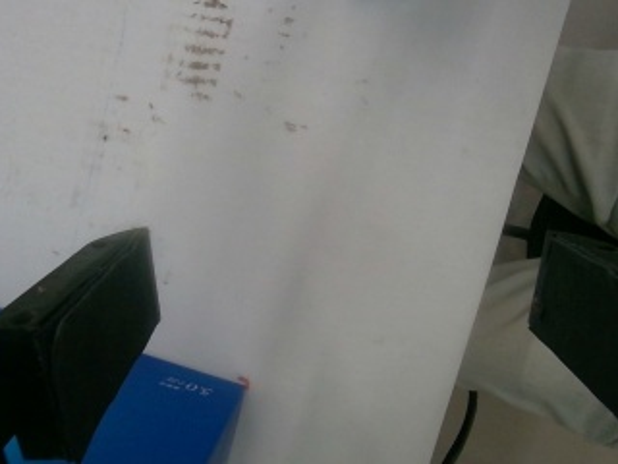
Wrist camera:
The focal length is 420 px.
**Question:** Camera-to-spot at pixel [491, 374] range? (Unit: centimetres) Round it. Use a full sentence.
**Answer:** From the lens, the spot at pixel [491, 374] is about 43 cm away.

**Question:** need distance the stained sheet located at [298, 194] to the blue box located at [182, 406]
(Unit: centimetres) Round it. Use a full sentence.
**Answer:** In the real scene, the stained sheet located at [298, 194] and the blue box located at [182, 406] are separated by 16 cm, point to point.

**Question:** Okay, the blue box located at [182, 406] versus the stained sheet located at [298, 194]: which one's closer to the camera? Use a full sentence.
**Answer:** Comparing the blue box located at [182, 406] and the stained sheet located at [298, 194], the smaller distance from the camera belongs to the blue box.

